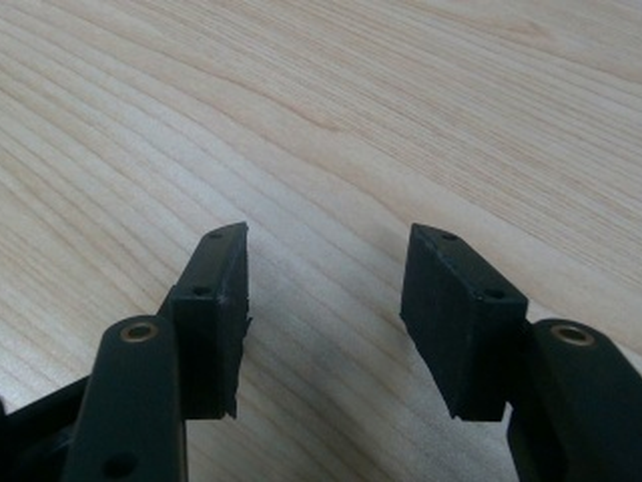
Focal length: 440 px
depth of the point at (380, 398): 0.105m
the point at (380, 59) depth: 0.163m
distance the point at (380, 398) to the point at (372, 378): 0.005m
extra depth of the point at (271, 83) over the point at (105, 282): 0.041m
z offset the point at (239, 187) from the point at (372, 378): 0.022m
